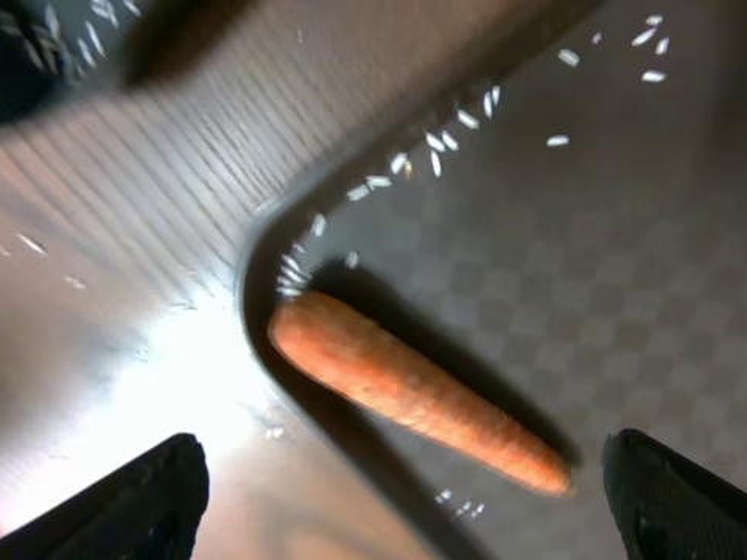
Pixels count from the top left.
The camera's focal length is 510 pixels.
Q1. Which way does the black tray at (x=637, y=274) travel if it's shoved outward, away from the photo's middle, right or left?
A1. right

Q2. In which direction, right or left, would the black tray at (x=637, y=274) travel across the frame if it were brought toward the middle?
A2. left

